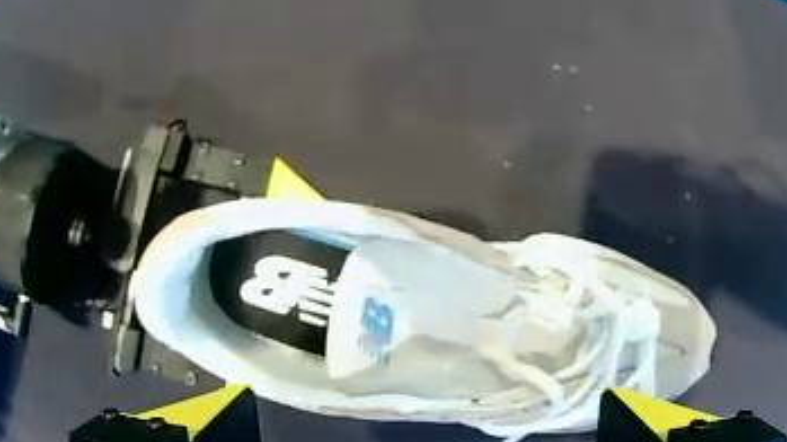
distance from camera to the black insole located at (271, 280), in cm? 22 centimeters
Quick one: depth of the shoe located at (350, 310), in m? 0.18 meters
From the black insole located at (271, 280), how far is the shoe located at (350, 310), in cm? 6 centimeters
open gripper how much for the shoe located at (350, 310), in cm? 8 centimeters
